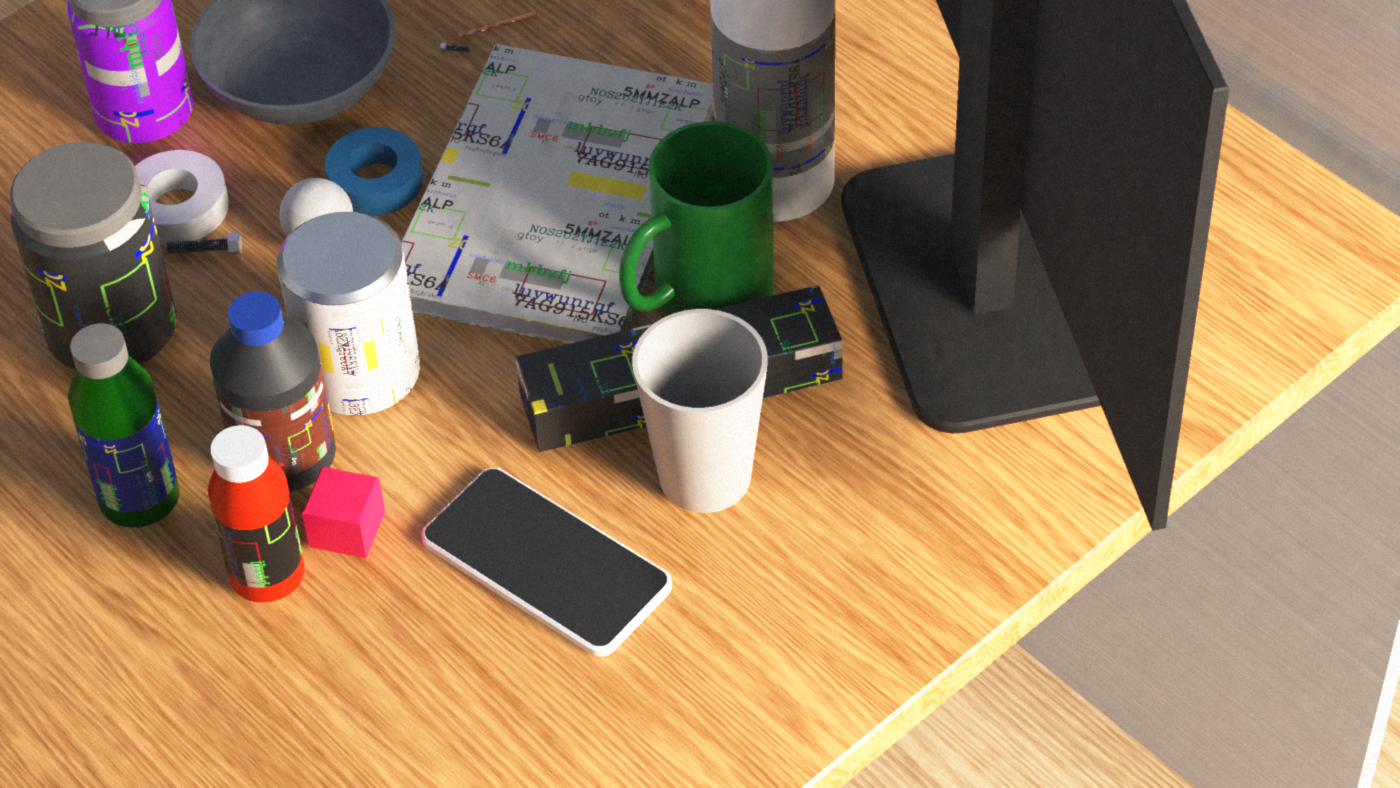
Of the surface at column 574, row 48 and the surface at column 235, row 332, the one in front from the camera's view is the surface at column 235, row 332.
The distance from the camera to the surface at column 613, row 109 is 2.00 metres.
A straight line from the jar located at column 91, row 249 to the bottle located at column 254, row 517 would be 0.21 metres long.
